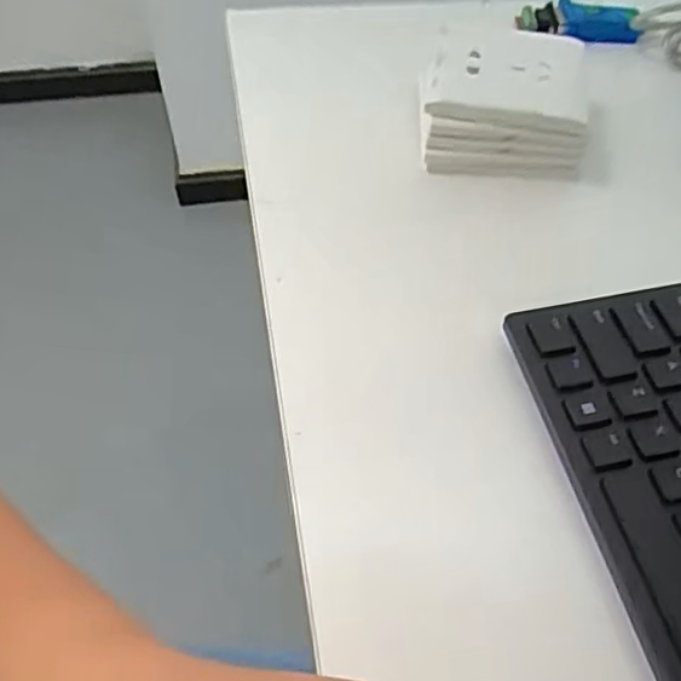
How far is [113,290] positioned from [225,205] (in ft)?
1.404

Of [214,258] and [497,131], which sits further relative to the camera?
[214,258]

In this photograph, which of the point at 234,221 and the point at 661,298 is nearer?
the point at 661,298

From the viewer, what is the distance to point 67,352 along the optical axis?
1.862 m

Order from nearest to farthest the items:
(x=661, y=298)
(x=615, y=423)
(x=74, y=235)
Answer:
1. (x=615, y=423)
2. (x=661, y=298)
3. (x=74, y=235)

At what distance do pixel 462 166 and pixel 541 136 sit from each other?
43 millimetres

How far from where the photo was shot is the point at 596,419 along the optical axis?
0.922 feet

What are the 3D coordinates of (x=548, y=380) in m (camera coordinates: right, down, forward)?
(0.085, 0.016, 0.302)

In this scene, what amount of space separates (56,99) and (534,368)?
164.8cm

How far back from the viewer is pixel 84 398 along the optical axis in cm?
189.3

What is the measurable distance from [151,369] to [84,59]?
704mm

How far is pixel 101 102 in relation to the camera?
170.7 cm

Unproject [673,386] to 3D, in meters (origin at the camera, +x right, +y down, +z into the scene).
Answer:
(0.132, 0.018, 0.289)

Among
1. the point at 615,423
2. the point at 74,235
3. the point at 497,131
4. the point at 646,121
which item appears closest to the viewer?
the point at 615,423

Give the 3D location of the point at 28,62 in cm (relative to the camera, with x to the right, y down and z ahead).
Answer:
(-64.3, -57.2, 163.0)

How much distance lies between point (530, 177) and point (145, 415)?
5.398ft

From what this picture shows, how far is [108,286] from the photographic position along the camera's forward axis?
5.852 ft

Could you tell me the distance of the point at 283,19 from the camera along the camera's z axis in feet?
1.688

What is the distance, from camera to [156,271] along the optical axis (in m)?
1.734

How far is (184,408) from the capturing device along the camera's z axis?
75.00 inches

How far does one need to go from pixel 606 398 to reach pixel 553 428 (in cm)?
2.4

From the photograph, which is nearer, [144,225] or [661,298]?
[661,298]

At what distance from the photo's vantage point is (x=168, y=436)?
1944 millimetres
